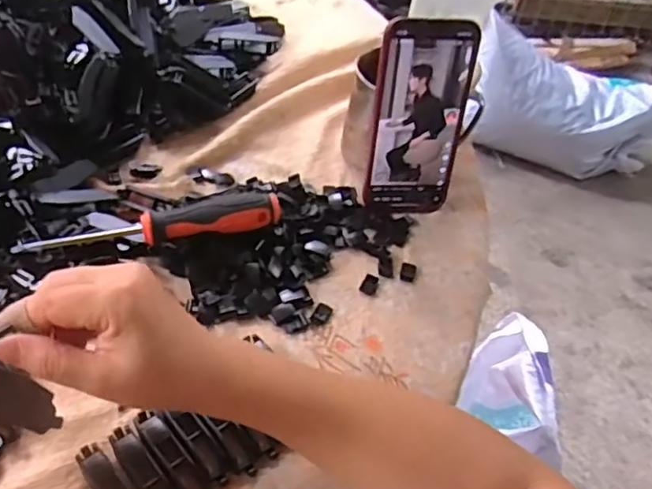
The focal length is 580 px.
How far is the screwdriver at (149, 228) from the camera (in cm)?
46.0
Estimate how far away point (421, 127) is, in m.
0.484
